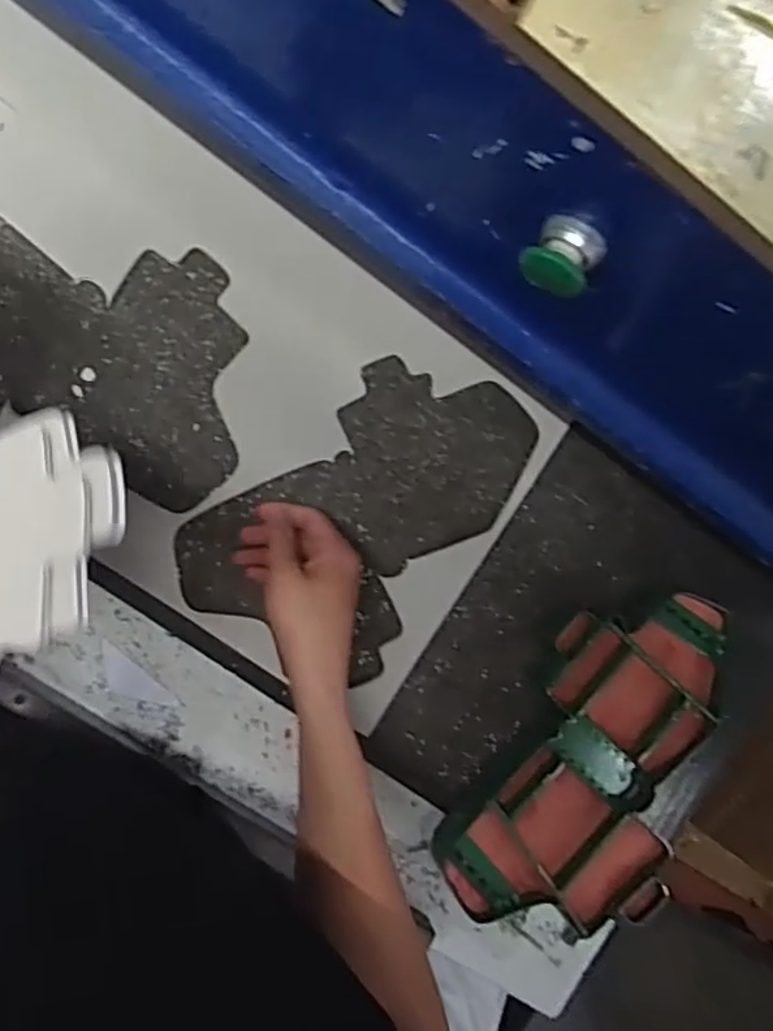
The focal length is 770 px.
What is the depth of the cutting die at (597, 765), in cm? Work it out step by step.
Endpoints: (684, 593), (575, 937)
True span ≈ 31.0 cm
Span in the image = sqrt((684 - 575)^2 + (937 - 593)^2) = 361 px
Distance from the camera = focal length * true span / span in the image = 770 * 31.0 / 361 = 66.1 cm
